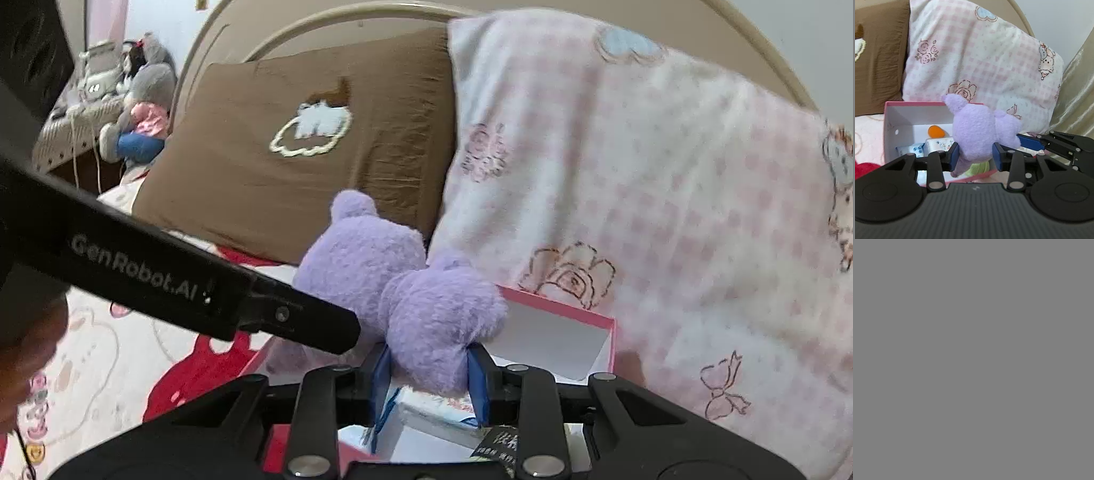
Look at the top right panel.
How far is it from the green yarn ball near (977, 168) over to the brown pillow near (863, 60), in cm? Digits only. 42.1
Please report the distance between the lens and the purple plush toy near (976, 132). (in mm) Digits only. 149
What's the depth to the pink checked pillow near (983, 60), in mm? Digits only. 390
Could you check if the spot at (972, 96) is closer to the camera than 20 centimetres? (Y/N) N
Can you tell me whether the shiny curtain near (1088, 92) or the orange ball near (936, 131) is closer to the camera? orange ball
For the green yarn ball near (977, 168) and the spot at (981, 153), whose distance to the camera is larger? green yarn ball near (977, 168)
